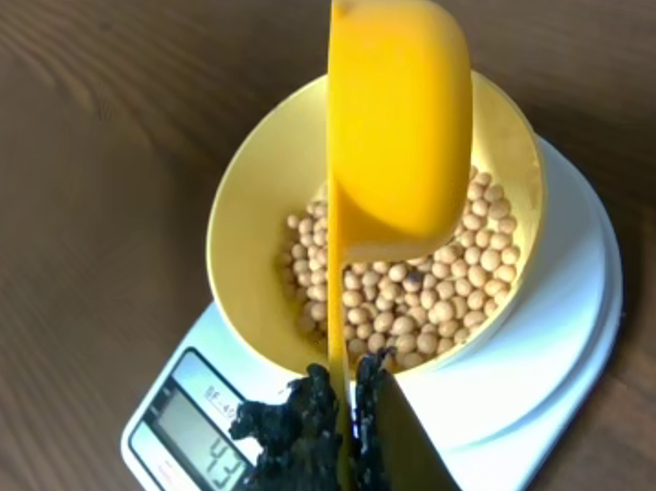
- remaining gripper advance to the scale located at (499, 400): 0.083 metres.
- up-down alignment to the bright yellow scoop, tool frame: 0.049 metres up.
- range to the bowl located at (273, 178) from gripper tips: 0.154 metres.
